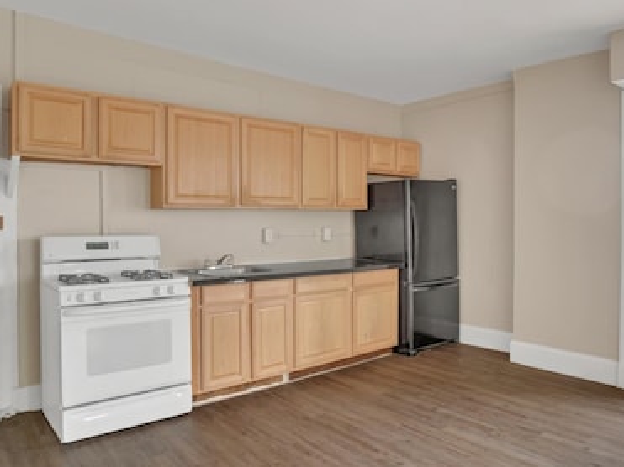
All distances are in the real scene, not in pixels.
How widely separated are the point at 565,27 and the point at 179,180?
10.0ft

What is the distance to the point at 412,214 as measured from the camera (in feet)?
15.9

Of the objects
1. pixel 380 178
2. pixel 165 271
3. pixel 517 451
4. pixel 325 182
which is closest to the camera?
pixel 517 451

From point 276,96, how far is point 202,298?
216 cm

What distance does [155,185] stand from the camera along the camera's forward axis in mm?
3948

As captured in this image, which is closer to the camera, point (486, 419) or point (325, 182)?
point (486, 419)

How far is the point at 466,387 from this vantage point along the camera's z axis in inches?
152

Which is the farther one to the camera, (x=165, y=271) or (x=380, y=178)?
(x=380, y=178)

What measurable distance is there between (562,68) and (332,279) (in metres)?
2.70

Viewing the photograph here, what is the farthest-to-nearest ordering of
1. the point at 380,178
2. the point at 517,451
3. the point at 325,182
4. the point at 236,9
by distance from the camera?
the point at 380,178 > the point at 325,182 > the point at 236,9 > the point at 517,451

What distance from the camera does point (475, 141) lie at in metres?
5.09

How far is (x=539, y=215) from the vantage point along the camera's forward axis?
14.3ft

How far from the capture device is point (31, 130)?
130 inches

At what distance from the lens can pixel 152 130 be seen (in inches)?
147

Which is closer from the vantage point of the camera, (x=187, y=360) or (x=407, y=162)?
(x=187, y=360)

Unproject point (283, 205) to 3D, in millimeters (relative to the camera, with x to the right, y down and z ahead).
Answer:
(-241, -247, 4473)

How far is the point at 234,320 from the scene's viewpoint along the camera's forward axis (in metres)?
3.81

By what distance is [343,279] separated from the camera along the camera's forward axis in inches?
176

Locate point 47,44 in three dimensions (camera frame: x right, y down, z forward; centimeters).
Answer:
(-181, -131, 361)

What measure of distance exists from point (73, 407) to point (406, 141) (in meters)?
3.98

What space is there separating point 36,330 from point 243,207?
1714 mm

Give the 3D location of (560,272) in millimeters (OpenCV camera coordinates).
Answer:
(2177, 344, 4207)

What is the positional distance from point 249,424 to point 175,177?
6.10 feet
